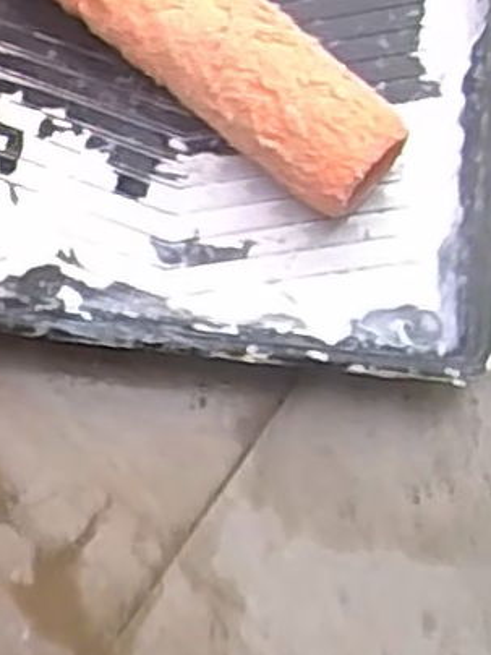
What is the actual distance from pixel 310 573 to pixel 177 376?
0.099 metres

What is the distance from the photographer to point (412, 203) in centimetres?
48.8

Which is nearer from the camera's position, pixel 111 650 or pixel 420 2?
pixel 111 650

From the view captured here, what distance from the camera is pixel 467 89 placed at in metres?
0.503

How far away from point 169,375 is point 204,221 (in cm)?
6.9

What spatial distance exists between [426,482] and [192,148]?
0.175 m

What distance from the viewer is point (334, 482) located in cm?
48.3

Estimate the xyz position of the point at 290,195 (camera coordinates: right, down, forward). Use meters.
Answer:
(0.019, -0.056, 0.474)

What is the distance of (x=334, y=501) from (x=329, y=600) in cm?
4.0

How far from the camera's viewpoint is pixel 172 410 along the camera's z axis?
49.1 cm

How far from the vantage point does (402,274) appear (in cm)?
48.2

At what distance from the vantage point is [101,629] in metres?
0.467

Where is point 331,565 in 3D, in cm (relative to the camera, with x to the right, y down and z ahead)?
(3.5, 9.6, 47.3)

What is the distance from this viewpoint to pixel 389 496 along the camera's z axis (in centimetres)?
48.1

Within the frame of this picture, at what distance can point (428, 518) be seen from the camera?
478 mm

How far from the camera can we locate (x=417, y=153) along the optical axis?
493mm

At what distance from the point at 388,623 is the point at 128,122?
9.42 inches

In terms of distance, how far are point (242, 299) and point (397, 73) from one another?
12.7 cm

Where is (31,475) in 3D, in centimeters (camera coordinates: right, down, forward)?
(-9.1, 6.3, 48.4)
